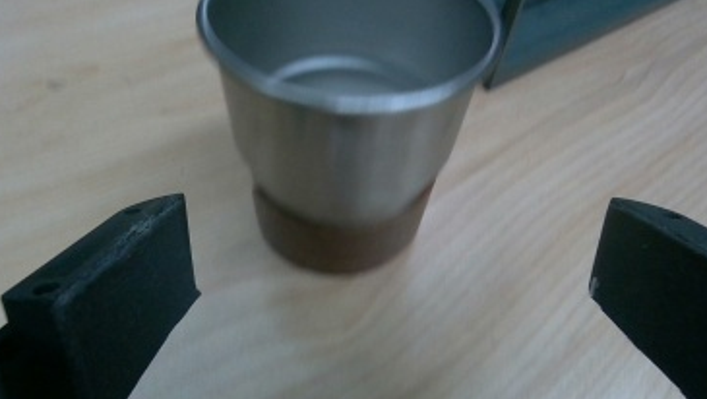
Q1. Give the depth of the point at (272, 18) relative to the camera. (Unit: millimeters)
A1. 143

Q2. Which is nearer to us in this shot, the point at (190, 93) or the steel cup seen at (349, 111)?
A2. steel cup seen at (349, 111)

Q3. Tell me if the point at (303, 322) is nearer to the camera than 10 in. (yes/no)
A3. Yes.

